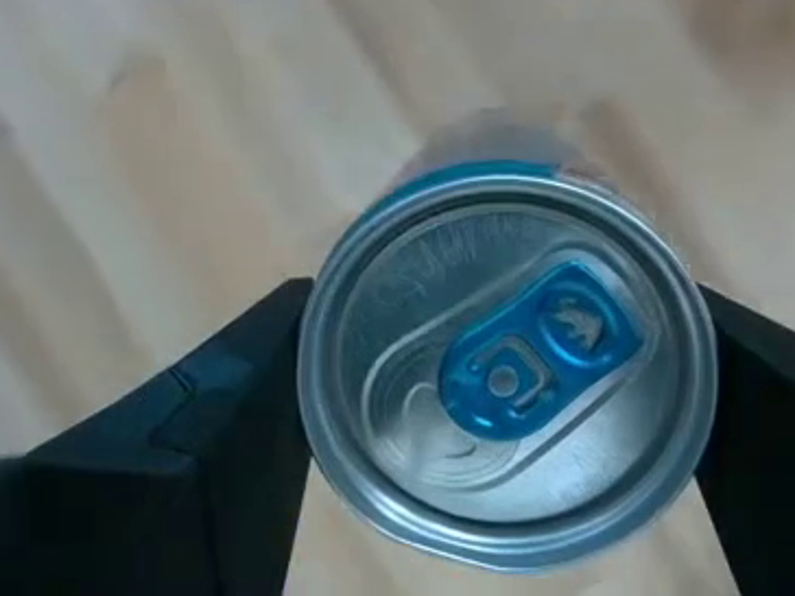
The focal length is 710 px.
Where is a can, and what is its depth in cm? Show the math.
Location: (512, 352)
Opposite edges: (368, 518), (646, 219)
Span in pixels = sqrt((646 - 368)^2 + (518 - 219)^2) = 408 px
Physical span: about 5.0 cm
Depth = focal length * physical span / span in pixels = 710 * 5.0 / 408 = 8.7 cm
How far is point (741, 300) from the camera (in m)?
0.334
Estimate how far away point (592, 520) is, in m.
0.085
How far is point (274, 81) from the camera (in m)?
0.356
